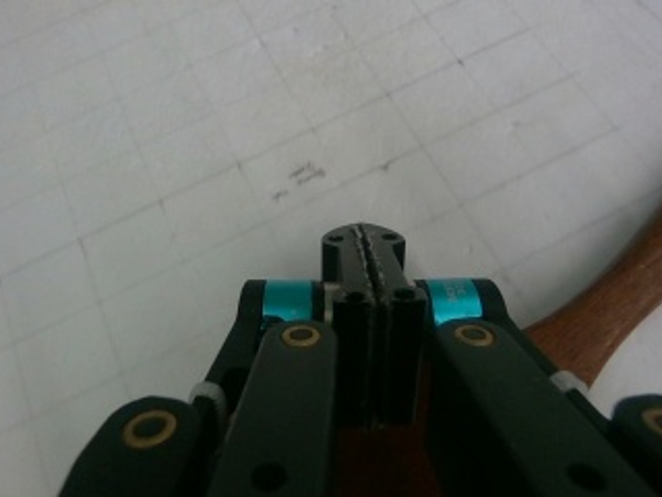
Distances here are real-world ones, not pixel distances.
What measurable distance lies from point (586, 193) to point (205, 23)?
122 mm

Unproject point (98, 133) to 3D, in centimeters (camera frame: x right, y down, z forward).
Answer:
(-6.9, -3.4, 13.0)

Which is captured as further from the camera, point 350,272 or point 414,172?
point 414,172

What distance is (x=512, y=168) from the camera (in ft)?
0.394

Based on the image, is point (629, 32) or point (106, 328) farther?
point (629, 32)

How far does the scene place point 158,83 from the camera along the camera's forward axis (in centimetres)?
13.5

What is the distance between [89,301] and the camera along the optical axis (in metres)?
0.114

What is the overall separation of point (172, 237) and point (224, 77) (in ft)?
0.171

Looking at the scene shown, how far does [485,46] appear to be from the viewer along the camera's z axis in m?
0.133

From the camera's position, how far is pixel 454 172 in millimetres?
120

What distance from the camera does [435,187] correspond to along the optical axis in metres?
0.119

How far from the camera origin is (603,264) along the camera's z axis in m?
0.111

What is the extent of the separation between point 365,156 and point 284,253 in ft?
0.114

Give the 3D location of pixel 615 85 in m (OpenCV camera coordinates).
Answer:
(0.078, -0.045, 0.127)

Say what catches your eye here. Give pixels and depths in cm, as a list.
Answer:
- spoon handle (660, 274): 10.7 cm

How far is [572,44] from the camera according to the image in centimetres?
13.2

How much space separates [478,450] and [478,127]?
92mm
